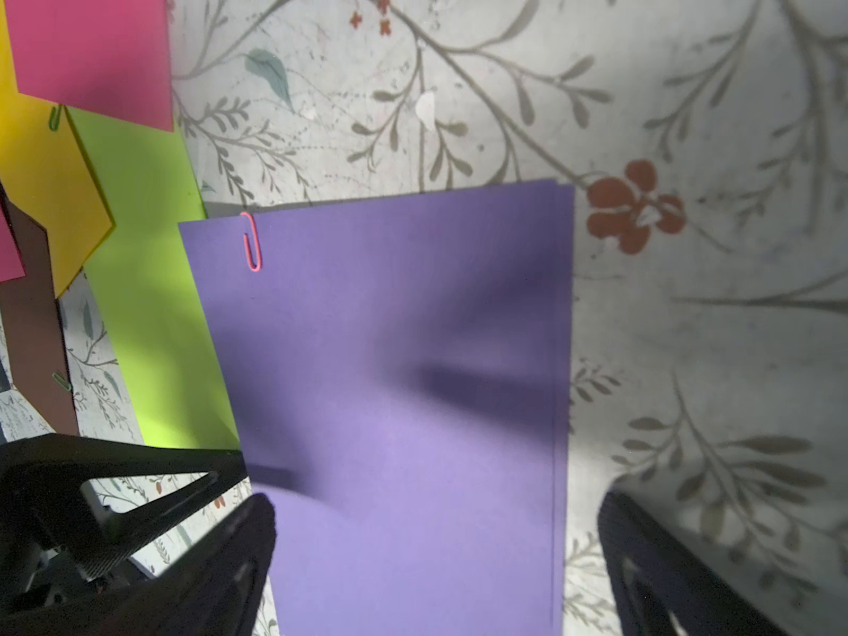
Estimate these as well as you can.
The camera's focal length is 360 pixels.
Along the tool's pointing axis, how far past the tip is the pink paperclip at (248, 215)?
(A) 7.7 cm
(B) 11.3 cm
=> (A) 7.7 cm
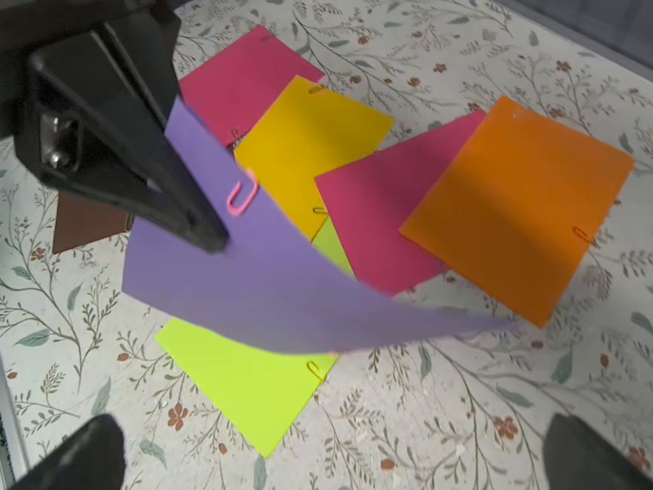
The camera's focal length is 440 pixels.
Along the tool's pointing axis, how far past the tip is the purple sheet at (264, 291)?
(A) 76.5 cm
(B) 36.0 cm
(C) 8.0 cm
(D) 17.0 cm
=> (C) 8.0 cm
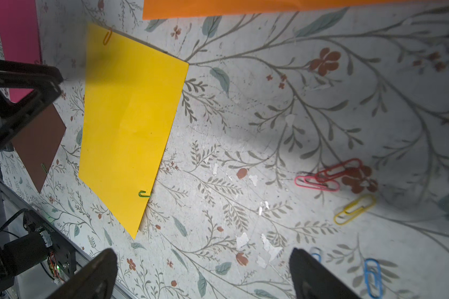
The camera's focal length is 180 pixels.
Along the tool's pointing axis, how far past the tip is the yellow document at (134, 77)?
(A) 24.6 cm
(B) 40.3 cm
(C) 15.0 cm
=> (C) 15.0 cm
